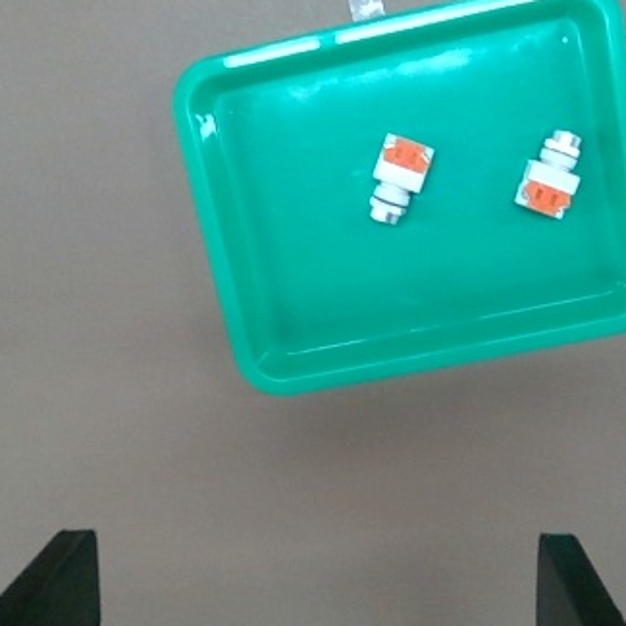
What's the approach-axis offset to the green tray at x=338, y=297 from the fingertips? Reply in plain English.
Something like 44.1 cm.
